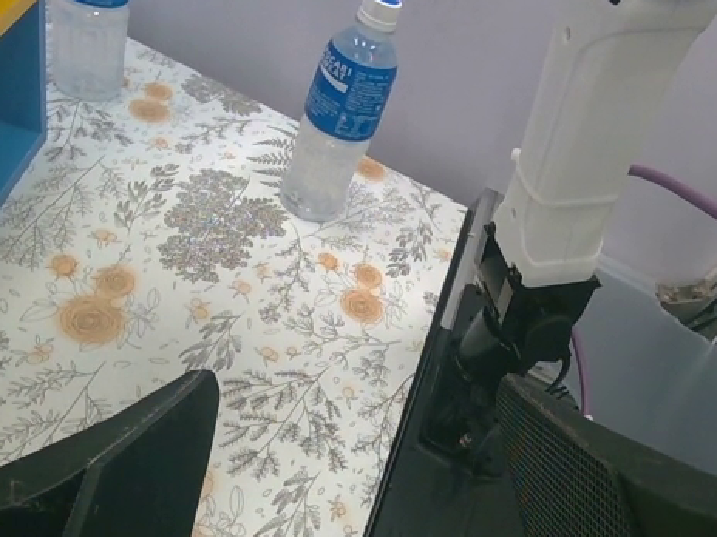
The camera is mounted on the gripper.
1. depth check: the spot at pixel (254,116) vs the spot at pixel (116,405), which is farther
the spot at pixel (254,116)
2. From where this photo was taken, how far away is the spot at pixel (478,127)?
approximately 70.4 centimeters
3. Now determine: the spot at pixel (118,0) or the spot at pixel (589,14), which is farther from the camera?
the spot at pixel (118,0)
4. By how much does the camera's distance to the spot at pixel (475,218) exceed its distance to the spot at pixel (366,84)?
approximately 20.1 centimeters
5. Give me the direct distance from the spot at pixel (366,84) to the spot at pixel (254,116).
approximately 22.6 centimeters
